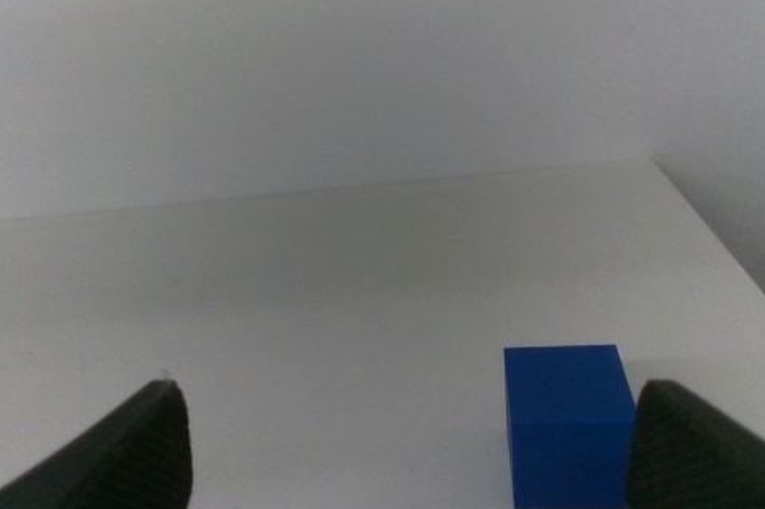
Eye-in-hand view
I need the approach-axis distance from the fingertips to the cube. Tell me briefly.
Estimated 0.144m.
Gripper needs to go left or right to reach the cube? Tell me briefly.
Right.
